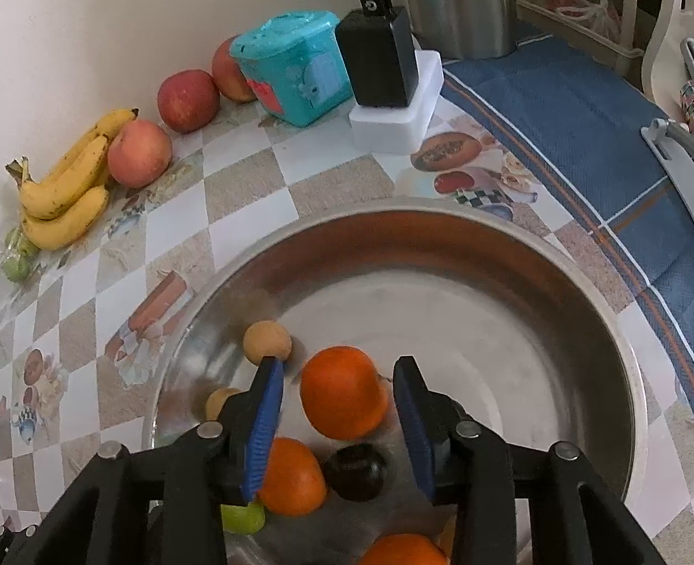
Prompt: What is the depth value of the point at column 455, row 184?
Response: 0.204m

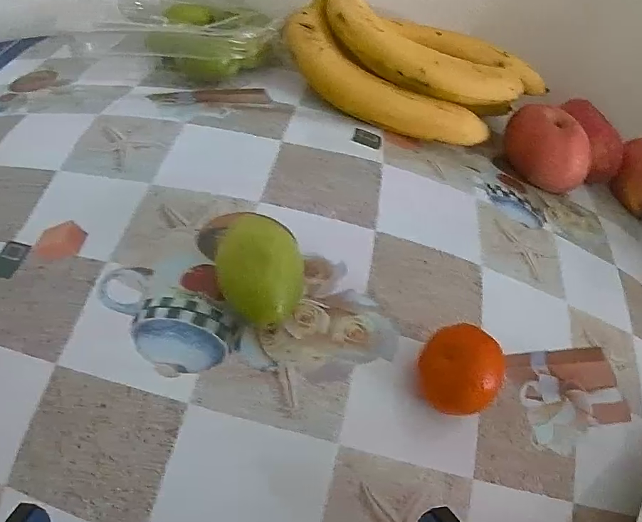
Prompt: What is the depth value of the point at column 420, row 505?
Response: 0.161m

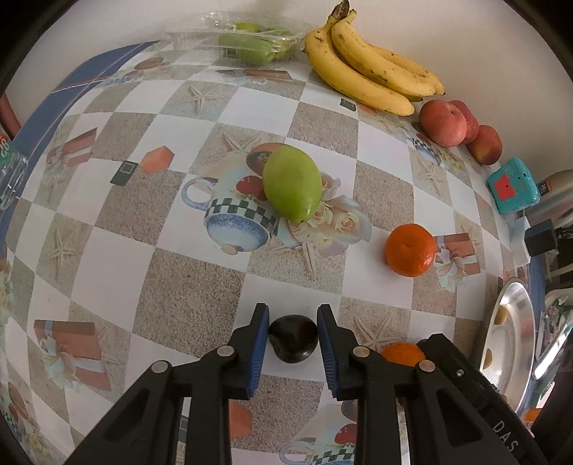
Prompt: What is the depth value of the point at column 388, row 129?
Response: 0.211m

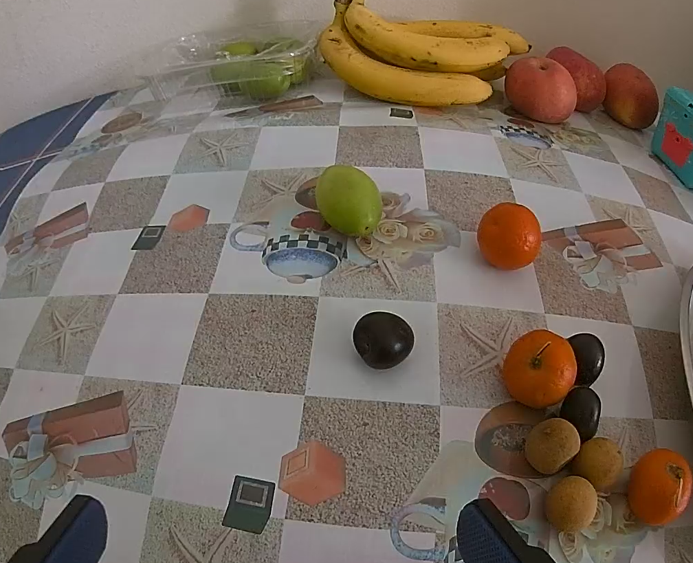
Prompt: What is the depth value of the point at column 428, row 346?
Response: 0.217m

